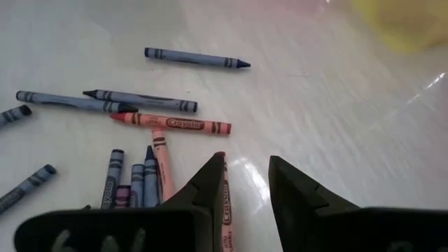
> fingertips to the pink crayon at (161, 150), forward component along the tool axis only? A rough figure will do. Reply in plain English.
Close to 5 cm.
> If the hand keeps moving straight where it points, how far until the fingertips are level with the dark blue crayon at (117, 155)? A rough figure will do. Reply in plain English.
Around 4 cm forward.
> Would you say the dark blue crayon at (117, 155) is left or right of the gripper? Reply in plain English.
The dark blue crayon at (117, 155)? left.
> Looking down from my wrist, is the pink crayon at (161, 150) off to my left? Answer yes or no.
yes
